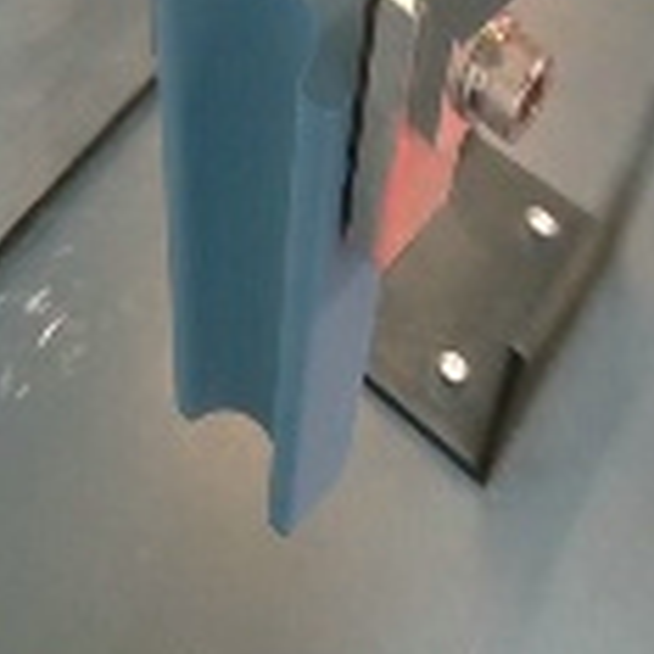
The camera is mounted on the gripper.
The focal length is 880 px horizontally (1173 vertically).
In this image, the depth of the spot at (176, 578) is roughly 0.346 metres.
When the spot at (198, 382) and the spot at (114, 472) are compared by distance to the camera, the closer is the spot at (198, 382).
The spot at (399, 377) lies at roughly 0.382 metres from the camera.
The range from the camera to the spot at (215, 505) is 0.360 metres.
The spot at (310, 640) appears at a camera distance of 0.339 metres.
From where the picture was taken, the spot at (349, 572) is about 0.352 metres away.
